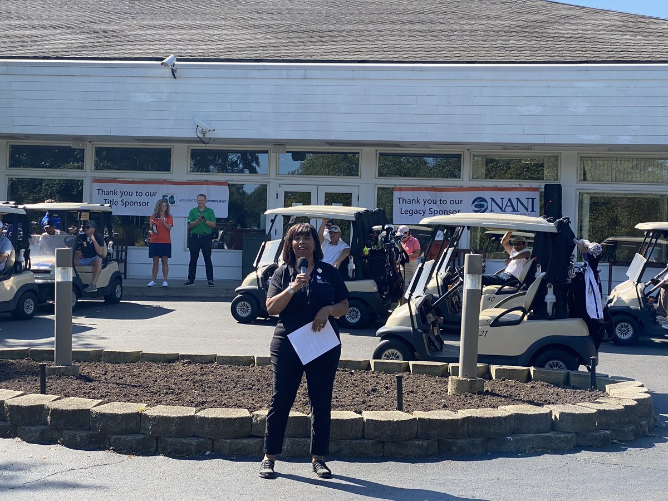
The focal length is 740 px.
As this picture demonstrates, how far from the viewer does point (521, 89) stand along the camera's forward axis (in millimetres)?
15961

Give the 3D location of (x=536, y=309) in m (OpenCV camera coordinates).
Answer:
(2.31, 0.67, 8.50)

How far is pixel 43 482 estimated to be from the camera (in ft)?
15.8

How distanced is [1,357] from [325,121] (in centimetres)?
1037

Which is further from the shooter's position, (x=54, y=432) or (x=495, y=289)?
(x=495, y=289)

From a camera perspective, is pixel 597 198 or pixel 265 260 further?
pixel 597 198

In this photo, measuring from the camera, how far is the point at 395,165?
60.1ft

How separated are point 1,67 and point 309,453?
50.0ft

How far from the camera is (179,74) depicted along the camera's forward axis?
17.0 meters

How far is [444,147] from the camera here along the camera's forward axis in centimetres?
1775

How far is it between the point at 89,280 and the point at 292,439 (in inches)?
369

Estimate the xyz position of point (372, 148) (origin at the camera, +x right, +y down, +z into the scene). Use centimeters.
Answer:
(94, -249, 1817)

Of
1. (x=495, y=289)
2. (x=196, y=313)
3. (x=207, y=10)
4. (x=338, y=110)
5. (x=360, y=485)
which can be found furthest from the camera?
(x=207, y=10)

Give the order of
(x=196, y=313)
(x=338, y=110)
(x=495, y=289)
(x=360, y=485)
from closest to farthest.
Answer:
(x=360, y=485) < (x=495, y=289) < (x=196, y=313) < (x=338, y=110)

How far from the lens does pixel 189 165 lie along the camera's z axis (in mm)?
18859

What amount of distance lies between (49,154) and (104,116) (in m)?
2.85

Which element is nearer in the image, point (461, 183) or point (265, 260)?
point (265, 260)

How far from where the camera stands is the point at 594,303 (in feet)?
26.8

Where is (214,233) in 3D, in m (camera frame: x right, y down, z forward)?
(-3.03, -0.43, 18.80)

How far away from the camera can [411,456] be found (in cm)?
552

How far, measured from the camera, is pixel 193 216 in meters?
17.2

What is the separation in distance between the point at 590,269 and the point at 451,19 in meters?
13.7

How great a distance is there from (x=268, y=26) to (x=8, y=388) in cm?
1582
